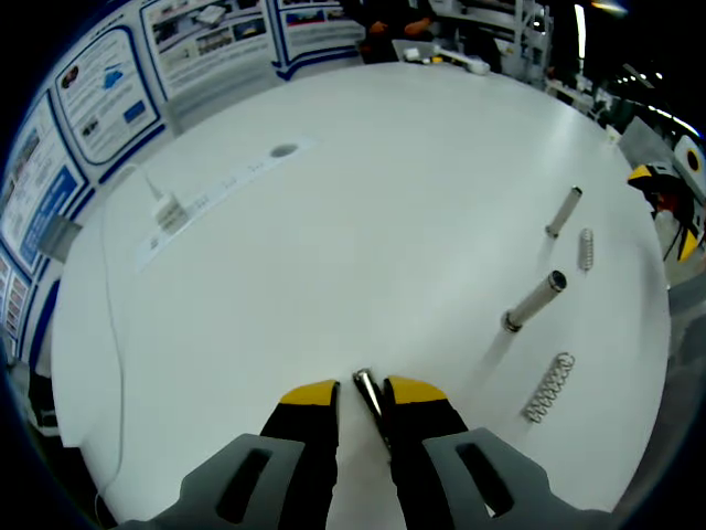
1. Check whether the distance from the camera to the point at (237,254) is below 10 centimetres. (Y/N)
N
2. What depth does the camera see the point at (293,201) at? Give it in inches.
Approximately 8.4 inches
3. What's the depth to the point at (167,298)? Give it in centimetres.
Approximately 16.6 centimetres
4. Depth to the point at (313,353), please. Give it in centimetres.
Approximately 13.6 centimetres
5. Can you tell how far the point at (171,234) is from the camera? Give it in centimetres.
Approximately 21.2 centimetres
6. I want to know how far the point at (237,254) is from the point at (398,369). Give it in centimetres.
Approximately 15.7 centimetres
